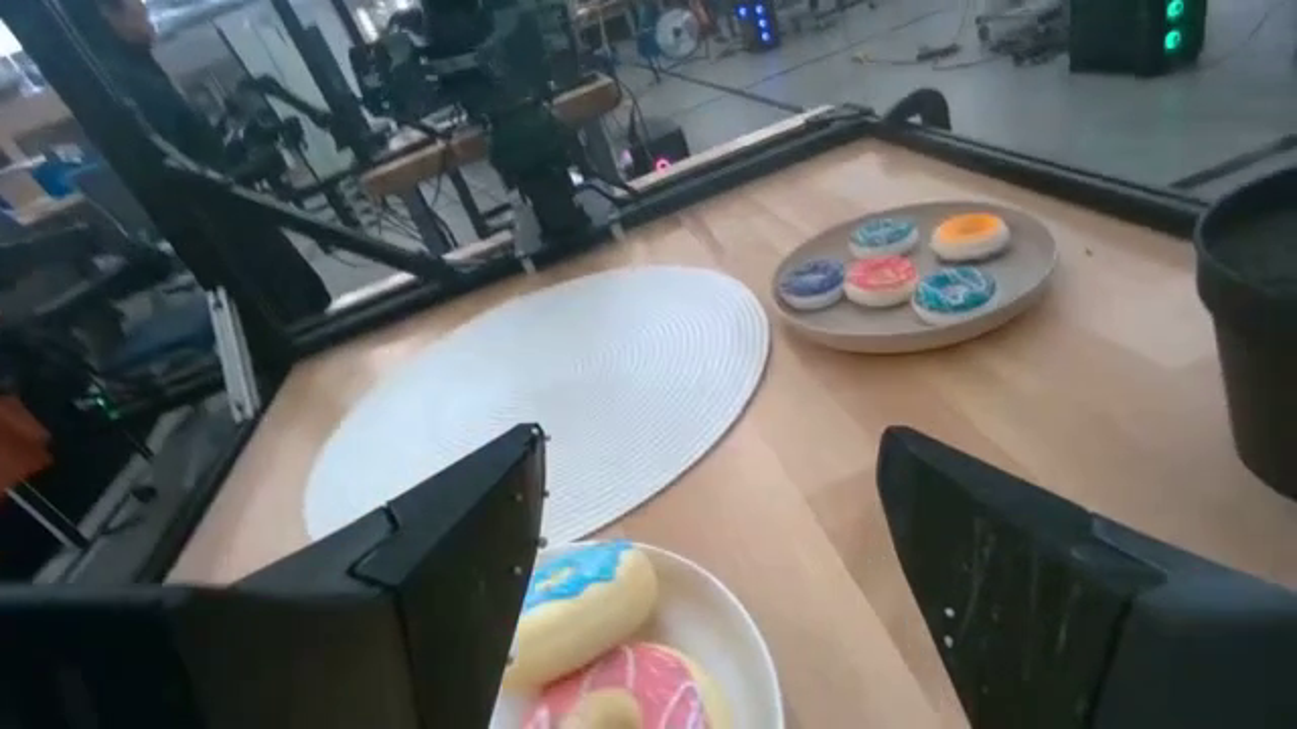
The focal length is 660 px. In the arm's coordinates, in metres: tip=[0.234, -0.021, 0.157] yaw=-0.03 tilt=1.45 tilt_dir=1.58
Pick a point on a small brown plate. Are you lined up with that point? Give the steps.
Small brown plate: pixel (1030, 248)
Going straight down, the gripper lands: below the picture
Offset right in the picture ≈ 0.207 m
Offset up in the picture ≈ 0.331 m
Picture right, in the arm's axes = (cos(yaw), sin(yaw)) = (cos(-0.03), sin(-0.03)) = (1.000, -0.030)
Picture up, in the arm's axes = (-sin(yaw), cos(yaw)) = (0.030, 1.000)
Move = offset right × picture right + offset up × picture up = 0.207 × (1.000, -0.030) + 0.331 × (0.030, 1.000) = (0.217, 0.325) m
Target = tip + move = (0.234, -0.021) + (0.217, 0.325) = (0.451, 0.304) m
Length of the move = √(0.217² + 0.325²) = 0.391 m
Lined up (within 0.02 m)? 0.391 ≥ 0.02, so no
